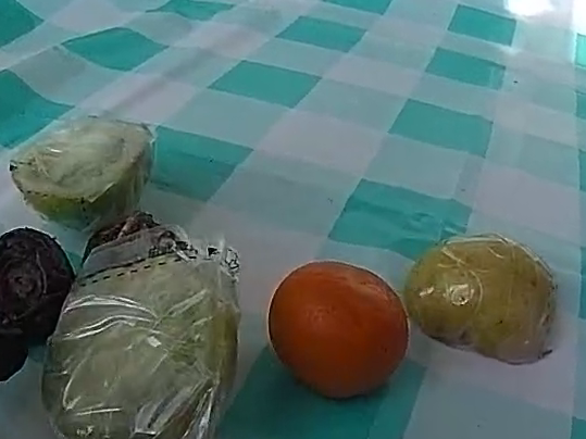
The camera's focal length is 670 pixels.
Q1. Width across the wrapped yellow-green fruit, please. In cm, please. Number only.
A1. 5.8

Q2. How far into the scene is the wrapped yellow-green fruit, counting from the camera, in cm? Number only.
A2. 23.3

